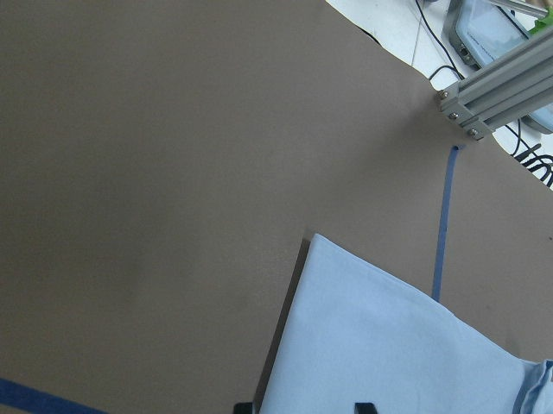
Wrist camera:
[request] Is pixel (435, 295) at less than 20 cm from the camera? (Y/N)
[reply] N
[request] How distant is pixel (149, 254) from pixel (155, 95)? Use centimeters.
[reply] 11.3 cm
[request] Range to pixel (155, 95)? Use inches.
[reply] 11.0 in
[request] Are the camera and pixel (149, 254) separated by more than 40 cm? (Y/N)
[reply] N
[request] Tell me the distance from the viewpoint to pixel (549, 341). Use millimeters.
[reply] 436 mm
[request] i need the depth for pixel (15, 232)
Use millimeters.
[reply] 212 mm
